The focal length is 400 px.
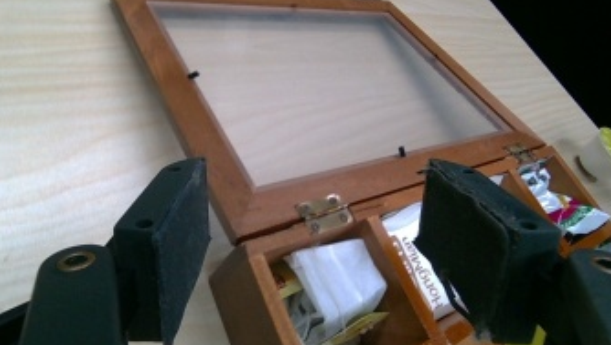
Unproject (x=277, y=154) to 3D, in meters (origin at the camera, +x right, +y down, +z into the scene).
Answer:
(-0.018, -0.011, 0.247)

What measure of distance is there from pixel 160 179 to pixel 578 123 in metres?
0.528

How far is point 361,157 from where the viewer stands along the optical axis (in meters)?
0.279

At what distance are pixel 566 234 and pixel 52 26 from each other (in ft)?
1.081

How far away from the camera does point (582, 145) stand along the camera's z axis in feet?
1.476

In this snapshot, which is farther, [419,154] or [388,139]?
[388,139]

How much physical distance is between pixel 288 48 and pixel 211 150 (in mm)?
158

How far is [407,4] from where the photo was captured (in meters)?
0.439

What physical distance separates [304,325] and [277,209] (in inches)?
1.90

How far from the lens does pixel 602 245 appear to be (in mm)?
267

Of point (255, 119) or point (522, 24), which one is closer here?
point (255, 119)

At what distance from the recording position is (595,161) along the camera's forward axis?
407 mm

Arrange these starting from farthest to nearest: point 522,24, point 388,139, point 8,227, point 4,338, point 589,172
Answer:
point 522,24, point 589,172, point 388,139, point 8,227, point 4,338

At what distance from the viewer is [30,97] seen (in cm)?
19.2

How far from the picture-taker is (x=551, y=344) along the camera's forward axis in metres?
0.069

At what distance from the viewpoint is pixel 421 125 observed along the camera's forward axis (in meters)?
0.333

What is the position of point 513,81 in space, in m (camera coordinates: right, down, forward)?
(0.233, -0.103, 0.458)

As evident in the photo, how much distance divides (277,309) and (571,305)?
99 mm

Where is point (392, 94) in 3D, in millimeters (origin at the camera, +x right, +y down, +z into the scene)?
(73, -66, 338)

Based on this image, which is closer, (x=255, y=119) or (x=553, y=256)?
(x=553, y=256)

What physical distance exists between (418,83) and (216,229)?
0.246 meters

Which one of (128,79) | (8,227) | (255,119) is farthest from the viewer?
(255,119)

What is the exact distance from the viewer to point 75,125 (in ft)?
0.643
